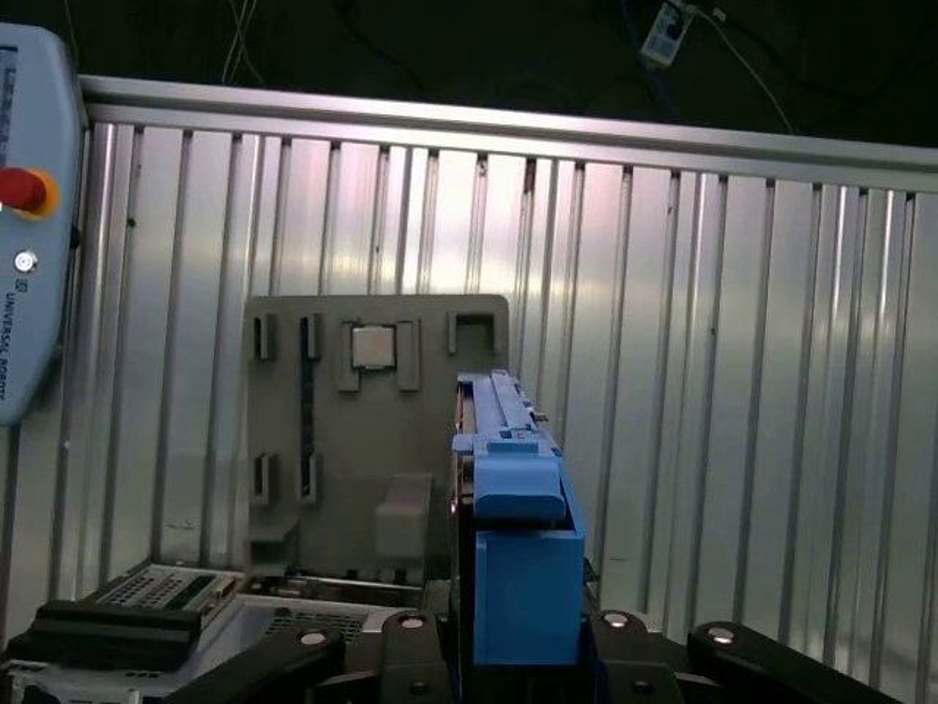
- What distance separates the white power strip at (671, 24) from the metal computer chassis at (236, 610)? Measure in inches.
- 57.0 inches.
